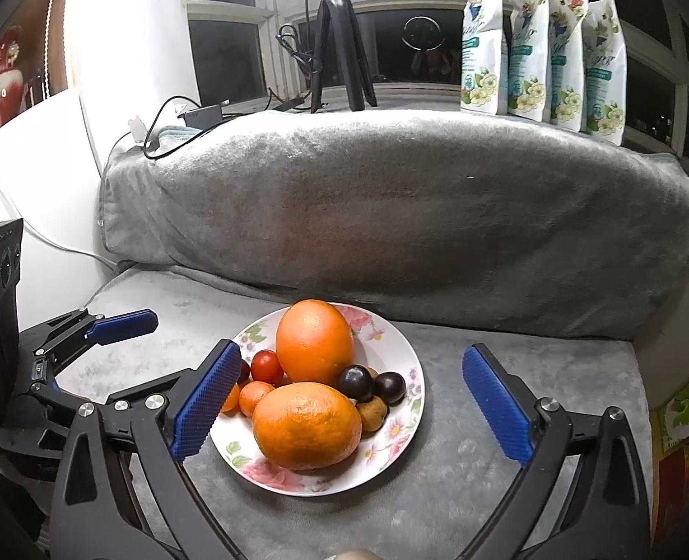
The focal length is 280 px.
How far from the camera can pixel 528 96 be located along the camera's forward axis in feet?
0.78

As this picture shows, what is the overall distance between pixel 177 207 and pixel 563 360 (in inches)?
17.96

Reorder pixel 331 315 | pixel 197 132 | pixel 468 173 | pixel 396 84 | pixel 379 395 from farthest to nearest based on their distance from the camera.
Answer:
pixel 396 84 > pixel 197 132 > pixel 331 315 > pixel 379 395 > pixel 468 173

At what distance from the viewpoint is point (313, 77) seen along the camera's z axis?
277 millimetres

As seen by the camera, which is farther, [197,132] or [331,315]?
[197,132]

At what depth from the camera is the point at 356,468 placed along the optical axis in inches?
6.18

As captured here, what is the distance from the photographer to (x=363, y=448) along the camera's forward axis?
17.5cm

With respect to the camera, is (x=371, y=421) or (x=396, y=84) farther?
(x=396, y=84)

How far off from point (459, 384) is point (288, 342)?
15.1cm

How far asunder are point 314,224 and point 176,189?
17.7 cm

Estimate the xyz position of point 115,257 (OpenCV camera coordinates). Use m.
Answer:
(-0.451, -0.037, 0.408)

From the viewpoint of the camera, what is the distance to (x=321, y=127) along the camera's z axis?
0.19 metres

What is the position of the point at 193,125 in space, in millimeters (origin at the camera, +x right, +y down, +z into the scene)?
(-222, -221, 316)

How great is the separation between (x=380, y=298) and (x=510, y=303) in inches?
5.05

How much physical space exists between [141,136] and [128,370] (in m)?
0.34

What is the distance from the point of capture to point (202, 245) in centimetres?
31.1

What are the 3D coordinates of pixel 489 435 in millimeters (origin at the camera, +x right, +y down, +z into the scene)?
(115, 127, 175)

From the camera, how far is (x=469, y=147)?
0.527 ft

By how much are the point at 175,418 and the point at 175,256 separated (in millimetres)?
386

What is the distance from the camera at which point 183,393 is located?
0.07 m

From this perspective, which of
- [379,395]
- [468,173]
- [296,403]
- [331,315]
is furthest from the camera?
[331,315]

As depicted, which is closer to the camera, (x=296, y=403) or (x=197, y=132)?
(x=296, y=403)

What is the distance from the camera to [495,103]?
9.96 inches
